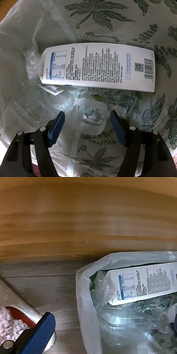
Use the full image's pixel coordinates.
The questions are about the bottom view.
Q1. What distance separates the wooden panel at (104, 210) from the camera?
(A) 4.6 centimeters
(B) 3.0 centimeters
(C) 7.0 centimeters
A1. C

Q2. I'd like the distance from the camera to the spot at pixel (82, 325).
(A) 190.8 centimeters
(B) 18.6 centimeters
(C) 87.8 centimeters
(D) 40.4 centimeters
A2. B

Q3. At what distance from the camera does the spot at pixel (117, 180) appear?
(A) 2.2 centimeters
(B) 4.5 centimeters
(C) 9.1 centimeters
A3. B

